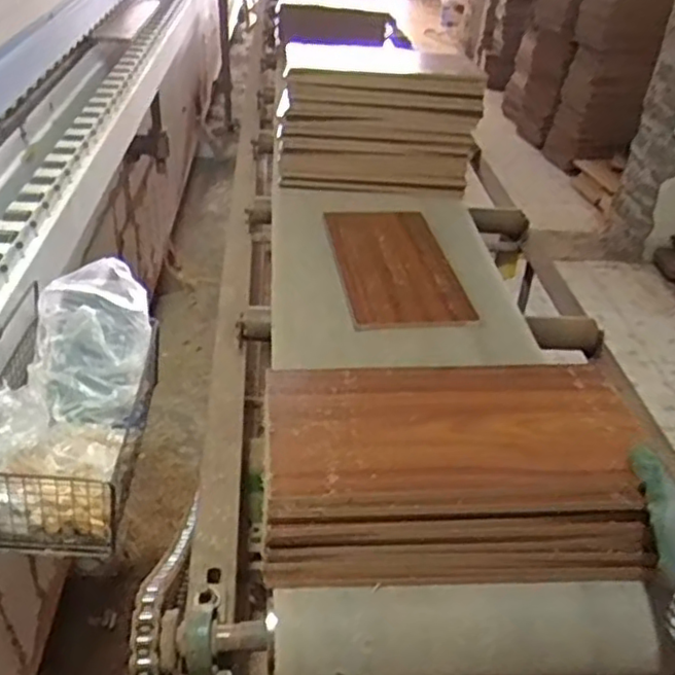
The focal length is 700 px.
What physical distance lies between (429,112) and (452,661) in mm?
1050

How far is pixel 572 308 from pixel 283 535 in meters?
1.011

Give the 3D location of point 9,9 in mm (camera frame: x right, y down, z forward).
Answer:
(-484, -484, 1026)

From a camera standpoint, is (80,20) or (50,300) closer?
(50,300)

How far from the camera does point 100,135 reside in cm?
107.7

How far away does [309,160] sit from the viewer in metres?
1.500

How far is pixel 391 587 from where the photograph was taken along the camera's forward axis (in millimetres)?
675

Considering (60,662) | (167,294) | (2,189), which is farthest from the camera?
(167,294)

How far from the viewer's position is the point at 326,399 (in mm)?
742

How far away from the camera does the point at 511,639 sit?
0.646 metres

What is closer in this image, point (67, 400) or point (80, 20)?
point (67, 400)

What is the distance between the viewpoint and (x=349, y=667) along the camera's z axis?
64.0 centimetres

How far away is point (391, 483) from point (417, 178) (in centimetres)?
99.3

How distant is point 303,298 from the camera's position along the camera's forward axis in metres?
1.155

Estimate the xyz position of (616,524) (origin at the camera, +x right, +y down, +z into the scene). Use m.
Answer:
(0.270, 0.180, 0.672)

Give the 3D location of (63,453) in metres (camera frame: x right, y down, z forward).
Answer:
(-0.257, 0.109, 0.653)

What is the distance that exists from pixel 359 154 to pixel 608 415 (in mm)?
906

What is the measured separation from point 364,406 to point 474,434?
117 millimetres

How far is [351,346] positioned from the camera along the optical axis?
1050 millimetres

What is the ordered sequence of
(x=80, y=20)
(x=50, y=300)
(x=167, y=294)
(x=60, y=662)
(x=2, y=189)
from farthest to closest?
(x=167, y=294) → (x=80, y=20) → (x=60, y=662) → (x=2, y=189) → (x=50, y=300)

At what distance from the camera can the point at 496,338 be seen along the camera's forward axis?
3.553ft

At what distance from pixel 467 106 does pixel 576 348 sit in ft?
1.789

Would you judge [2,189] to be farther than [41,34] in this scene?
No
